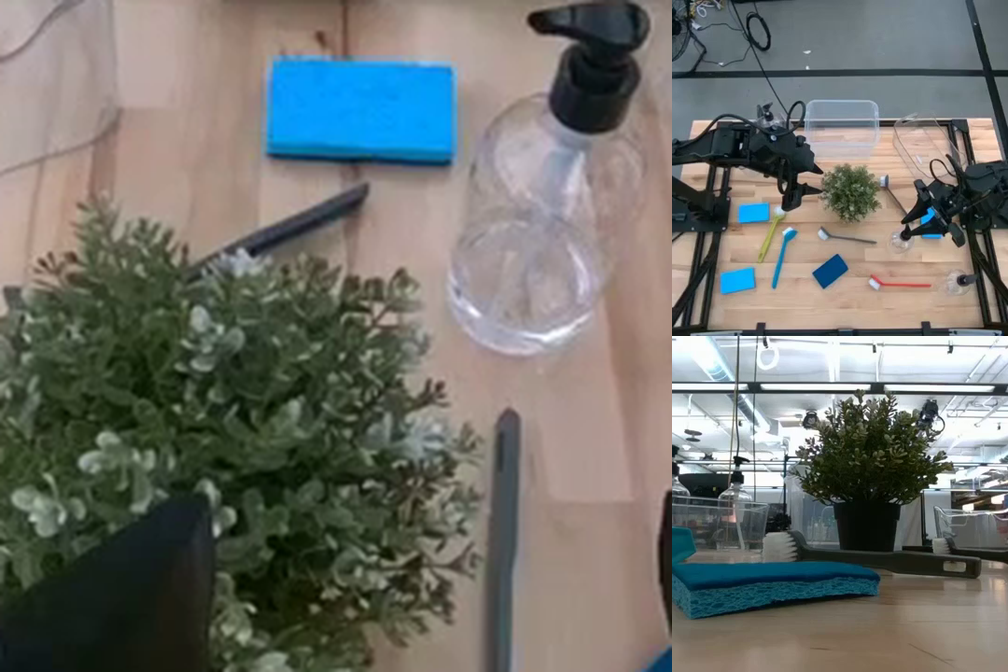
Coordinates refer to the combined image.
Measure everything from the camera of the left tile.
The distance from the camera to the dark grey brush at (498, 640) is 0.422 m.
From the viewpoint of this photo, pixel (209, 413) is 0.253 m away.
Pixel (430, 133) sits 0.550 m from the camera.
